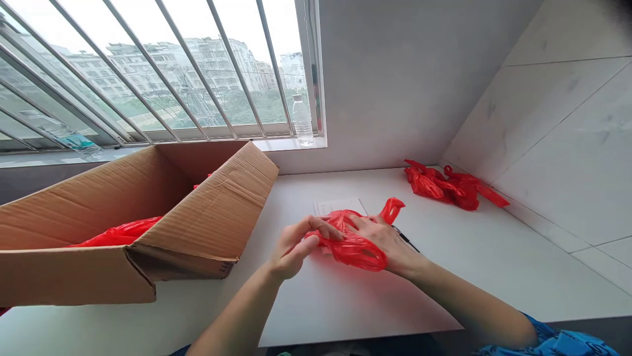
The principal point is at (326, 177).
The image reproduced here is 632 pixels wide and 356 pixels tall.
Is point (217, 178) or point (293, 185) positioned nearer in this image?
point (217, 178)

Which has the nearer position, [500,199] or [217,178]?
[217,178]

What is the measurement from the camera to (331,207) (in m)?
0.521

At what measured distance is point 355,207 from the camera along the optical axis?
0.514 metres

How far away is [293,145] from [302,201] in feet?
1.284

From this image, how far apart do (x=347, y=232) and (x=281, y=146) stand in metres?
0.645

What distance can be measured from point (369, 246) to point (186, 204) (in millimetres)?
296

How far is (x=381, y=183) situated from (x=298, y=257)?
518mm

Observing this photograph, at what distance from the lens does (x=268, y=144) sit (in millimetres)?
758

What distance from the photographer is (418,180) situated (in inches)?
20.88

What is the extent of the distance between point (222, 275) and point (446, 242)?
65.8 centimetres

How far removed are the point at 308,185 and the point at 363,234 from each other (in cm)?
37.6

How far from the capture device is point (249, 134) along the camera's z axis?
2.428 feet

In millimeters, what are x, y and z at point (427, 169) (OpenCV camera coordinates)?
(375, -39, 577)

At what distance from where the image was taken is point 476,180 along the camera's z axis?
1.723 feet

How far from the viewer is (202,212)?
0.878 feet

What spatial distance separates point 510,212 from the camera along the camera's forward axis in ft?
1.596

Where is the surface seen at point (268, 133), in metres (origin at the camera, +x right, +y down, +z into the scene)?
(-0.294, -0.300, 0.799)

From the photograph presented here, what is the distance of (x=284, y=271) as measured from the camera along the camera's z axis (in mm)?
199

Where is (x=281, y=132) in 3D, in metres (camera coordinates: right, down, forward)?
(-0.234, -0.314, 0.823)
